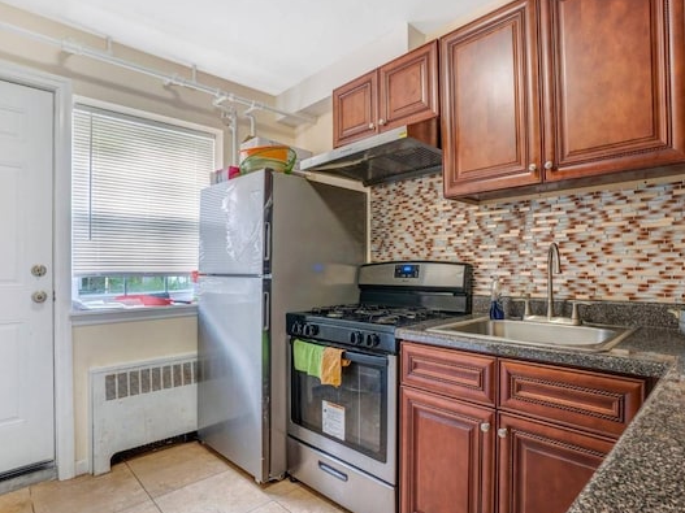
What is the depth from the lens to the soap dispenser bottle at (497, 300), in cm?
203.6
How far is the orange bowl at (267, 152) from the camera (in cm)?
247.2
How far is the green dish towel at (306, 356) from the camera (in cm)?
207.2
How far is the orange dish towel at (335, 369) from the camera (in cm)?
192.4
